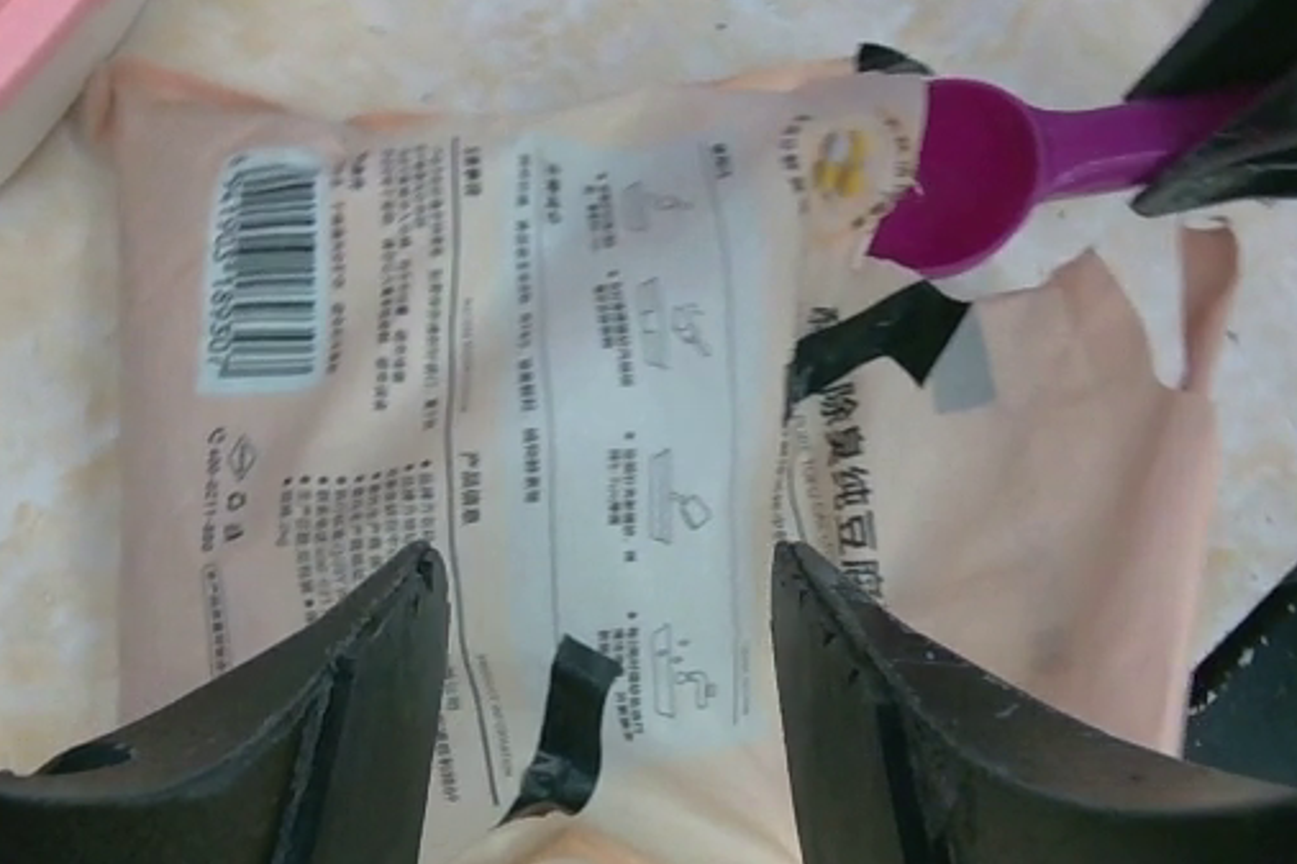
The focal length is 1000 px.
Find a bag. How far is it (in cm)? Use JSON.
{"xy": [498, 337], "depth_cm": 25.6}
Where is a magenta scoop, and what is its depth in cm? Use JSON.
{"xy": [998, 155], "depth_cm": 29.5}
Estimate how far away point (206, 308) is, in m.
0.255
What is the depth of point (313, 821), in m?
0.084
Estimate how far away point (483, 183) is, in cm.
27.4
